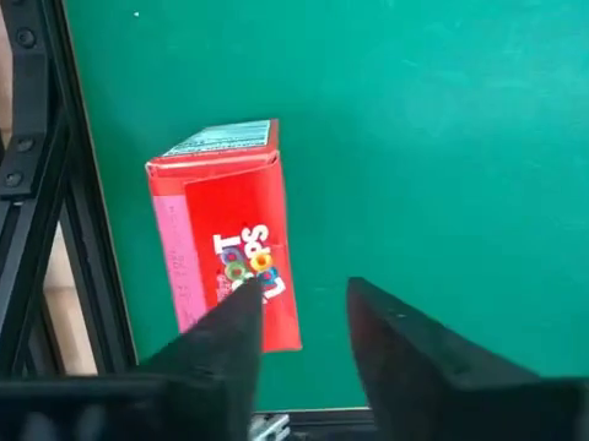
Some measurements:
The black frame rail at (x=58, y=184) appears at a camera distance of 18 cm.
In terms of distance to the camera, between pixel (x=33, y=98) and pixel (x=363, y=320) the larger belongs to pixel (x=33, y=98).
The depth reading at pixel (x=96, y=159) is 23 cm.
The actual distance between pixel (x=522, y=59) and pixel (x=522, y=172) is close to 7 cm.
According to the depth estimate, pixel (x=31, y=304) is 16 cm from the camera.
